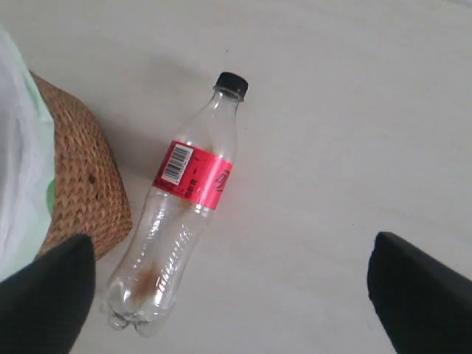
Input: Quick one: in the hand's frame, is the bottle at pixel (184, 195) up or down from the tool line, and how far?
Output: 6.1 cm down.
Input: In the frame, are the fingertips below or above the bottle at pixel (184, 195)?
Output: Below.
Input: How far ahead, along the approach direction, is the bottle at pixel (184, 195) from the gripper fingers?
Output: 17.5 cm.
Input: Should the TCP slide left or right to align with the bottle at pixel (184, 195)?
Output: Left.
